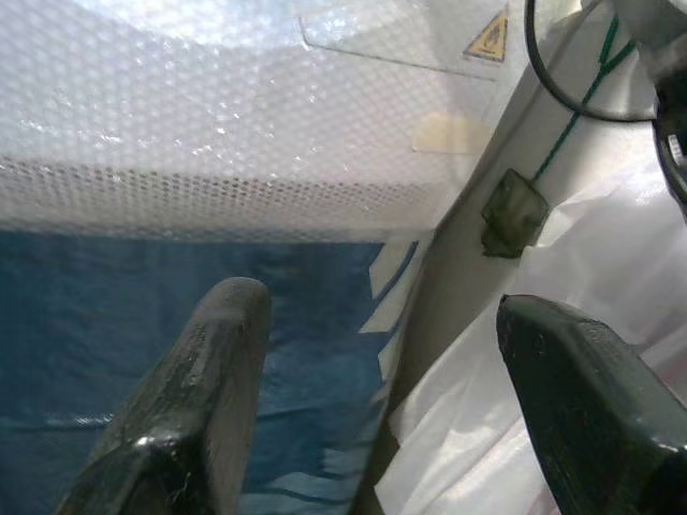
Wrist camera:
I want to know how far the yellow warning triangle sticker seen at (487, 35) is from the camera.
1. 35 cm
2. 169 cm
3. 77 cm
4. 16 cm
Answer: 1
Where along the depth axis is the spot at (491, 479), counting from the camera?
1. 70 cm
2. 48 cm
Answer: 2
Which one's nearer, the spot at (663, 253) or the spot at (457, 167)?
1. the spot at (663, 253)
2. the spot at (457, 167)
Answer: 1
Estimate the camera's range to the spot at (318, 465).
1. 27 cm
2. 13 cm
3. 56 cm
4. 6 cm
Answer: 3
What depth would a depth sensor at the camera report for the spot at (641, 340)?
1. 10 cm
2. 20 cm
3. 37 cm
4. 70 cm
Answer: 3
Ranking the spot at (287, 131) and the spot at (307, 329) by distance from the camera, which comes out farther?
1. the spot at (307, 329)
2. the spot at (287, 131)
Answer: 1
